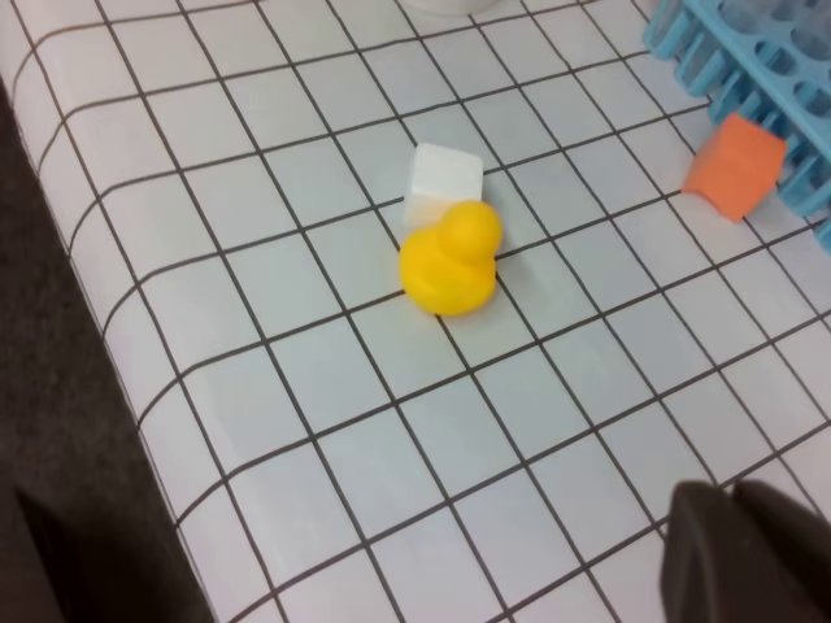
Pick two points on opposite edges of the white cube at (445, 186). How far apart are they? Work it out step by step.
True span ≈ 3.4 cm
Opposite edges: (409, 184), (481, 189)
Span in the image = √((481 − 409)² + (189 − 184)²) = 72 px
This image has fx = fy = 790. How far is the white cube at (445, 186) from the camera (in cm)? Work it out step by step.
Depth = focal length × true span ÷ span in the image = 790 × 3.4 ÷ 72 = 37.3 cm
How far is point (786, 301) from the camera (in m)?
0.416
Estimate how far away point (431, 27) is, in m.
0.449
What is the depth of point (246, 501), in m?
0.303
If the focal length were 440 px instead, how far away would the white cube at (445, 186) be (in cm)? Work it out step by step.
Depth = focal length × true span ÷ span in the image = 440 × 3.4 ÷ 72 = 20.8 cm
